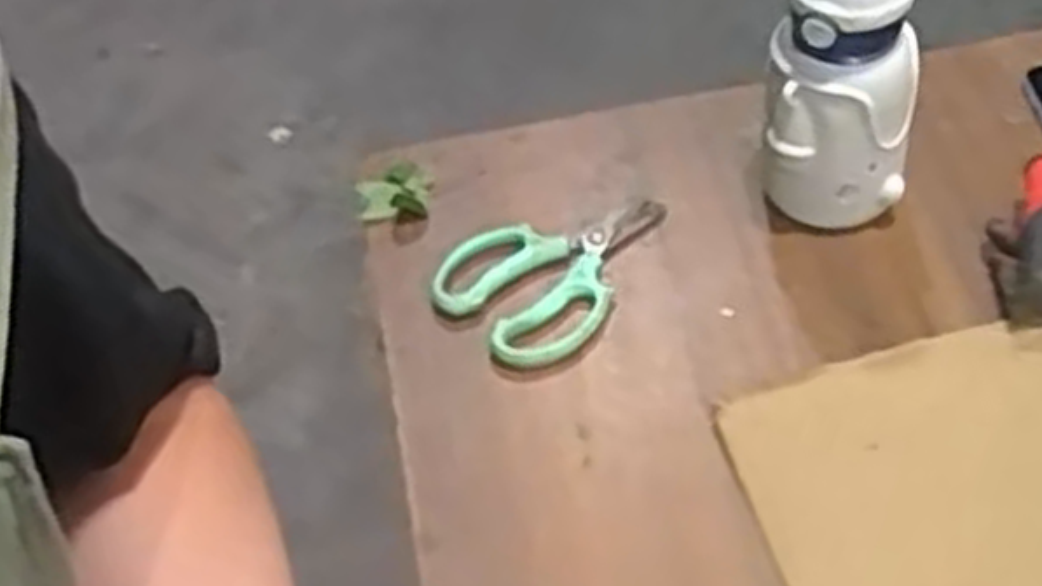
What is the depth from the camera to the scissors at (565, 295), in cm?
84.7
